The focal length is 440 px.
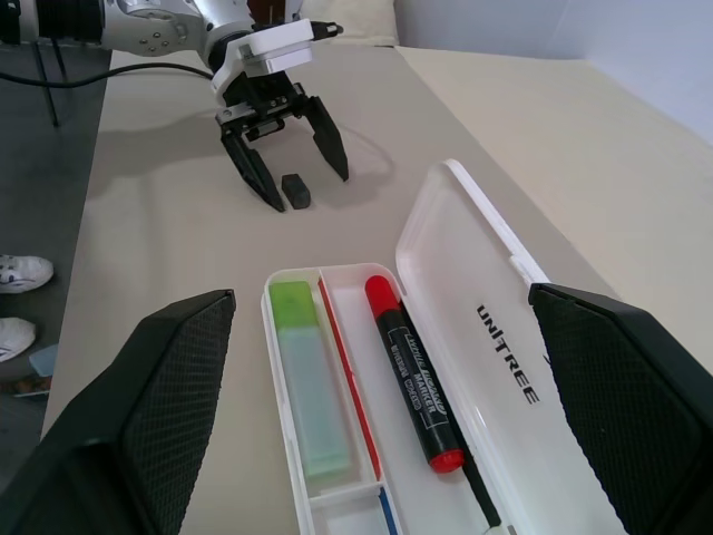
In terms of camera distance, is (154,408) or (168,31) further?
(168,31)

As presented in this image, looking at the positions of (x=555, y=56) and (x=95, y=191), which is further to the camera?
(x=555, y=56)

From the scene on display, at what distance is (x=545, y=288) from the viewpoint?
0.099 metres

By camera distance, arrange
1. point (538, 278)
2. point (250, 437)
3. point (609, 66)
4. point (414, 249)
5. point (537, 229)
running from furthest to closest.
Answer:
1. point (609, 66)
2. point (537, 229)
3. point (414, 249)
4. point (250, 437)
5. point (538, 278)

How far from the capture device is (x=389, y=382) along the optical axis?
0.256m

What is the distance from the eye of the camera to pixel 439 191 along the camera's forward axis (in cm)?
24.8

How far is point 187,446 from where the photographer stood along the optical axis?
0.238ft

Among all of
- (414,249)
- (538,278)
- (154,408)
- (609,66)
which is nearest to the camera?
(154,408)

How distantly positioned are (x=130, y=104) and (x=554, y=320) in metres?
0.453

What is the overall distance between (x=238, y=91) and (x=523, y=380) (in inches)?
11.05

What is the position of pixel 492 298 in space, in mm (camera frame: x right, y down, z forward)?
(69, 15, 214)

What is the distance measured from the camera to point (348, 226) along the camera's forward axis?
0.350 meters

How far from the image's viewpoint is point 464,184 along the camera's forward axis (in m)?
0.226

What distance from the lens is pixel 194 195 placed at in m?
0.347

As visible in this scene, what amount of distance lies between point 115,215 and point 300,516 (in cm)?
24.2

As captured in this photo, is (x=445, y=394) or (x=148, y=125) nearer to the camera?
(x=445, y=394)

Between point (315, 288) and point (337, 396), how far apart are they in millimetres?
76

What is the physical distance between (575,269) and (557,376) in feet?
1.030

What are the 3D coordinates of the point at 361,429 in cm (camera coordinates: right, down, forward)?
(0.6, 8.5, 23.1)

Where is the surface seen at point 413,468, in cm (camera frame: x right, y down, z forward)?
(3.3, 10.3, 22.4)

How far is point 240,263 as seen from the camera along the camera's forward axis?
30.6 cm

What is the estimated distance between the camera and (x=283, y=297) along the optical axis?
0.266m
